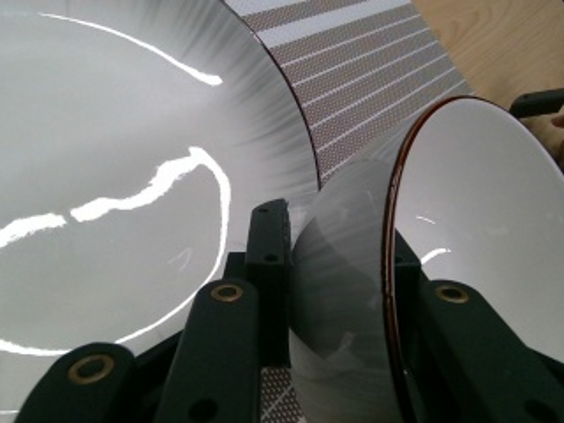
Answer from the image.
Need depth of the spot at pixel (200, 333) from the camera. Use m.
0.062
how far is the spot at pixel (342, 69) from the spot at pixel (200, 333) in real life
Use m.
0.211
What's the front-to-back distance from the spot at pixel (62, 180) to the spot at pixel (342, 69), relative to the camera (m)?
0.099
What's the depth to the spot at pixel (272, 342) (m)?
0.083
